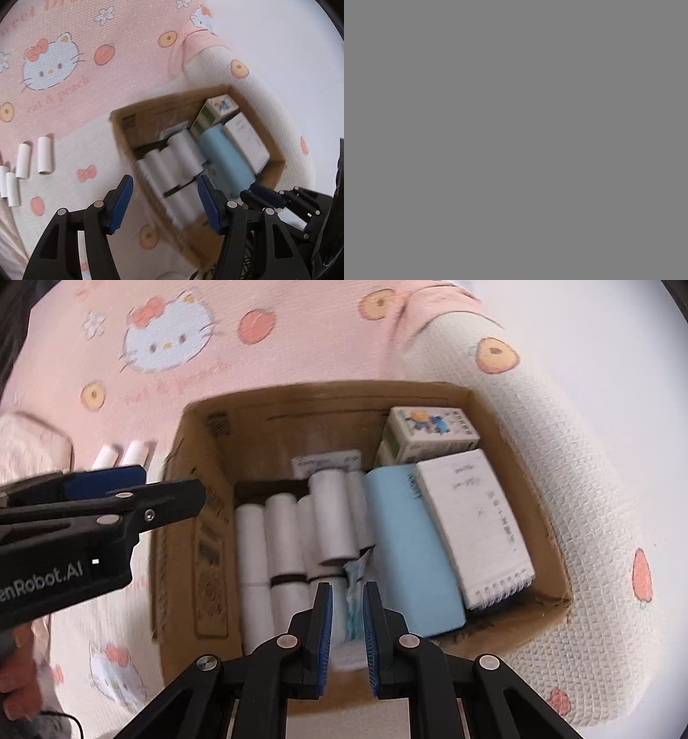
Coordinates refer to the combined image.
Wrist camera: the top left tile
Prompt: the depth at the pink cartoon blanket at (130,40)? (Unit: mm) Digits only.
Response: 326

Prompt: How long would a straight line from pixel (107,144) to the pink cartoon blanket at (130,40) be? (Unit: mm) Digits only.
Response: 328

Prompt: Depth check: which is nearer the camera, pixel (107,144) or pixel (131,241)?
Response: pixel (131,241)

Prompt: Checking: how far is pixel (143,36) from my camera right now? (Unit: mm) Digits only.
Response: 338

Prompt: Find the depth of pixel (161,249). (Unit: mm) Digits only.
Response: 273

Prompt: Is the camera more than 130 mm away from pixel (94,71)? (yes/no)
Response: yes

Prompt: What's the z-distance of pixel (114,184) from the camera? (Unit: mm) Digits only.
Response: 312

